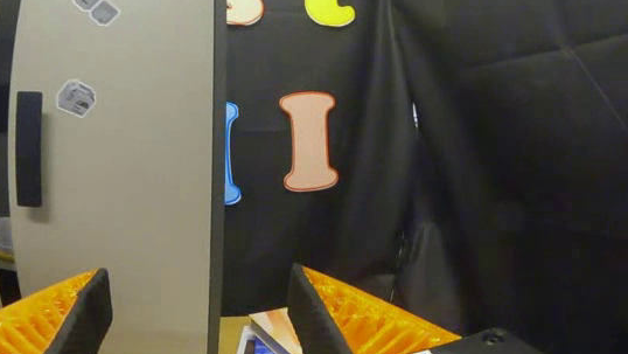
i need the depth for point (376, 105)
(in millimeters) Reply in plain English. Its depth is about 1121 mm.
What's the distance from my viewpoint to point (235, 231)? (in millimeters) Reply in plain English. Roughly 1029 mm from the viewpoint.
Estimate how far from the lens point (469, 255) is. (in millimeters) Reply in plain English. 917 mm.
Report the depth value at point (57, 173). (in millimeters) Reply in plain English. About 343 mm.
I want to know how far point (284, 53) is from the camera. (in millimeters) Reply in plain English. It's 1028 mm away.
